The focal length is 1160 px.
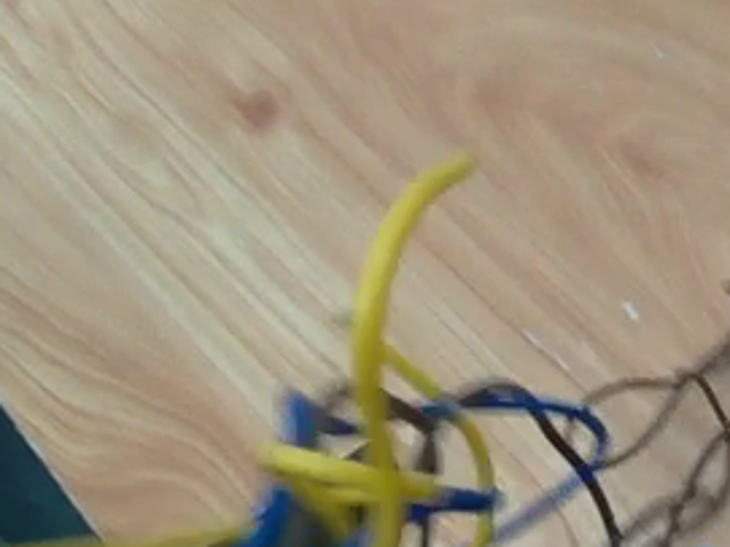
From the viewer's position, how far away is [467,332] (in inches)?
11.95

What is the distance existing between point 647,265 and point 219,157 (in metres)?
0.146

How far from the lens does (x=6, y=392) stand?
37.6 centimetres

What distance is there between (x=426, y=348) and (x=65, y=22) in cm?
20.0

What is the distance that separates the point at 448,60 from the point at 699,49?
0.249 ft

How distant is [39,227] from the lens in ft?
1.307

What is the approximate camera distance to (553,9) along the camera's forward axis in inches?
13.13

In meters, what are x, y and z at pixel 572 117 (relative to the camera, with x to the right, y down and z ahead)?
(0.057, -0.043, 0.315)

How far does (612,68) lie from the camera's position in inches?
12.39

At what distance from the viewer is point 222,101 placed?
0.383 m

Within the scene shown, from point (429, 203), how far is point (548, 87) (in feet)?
0.151

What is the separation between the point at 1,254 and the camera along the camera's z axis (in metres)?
0.402

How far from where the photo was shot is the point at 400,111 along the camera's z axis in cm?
34.6

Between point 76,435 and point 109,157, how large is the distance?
9.2 cm

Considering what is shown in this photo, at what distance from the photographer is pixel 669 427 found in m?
0.265

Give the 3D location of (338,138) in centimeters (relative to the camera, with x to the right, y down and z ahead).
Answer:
(-0.5, -3.9, 35.3)

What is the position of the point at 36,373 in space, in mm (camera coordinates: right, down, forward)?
(-92, 30, 373)

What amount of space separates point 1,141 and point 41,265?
0.187 ft
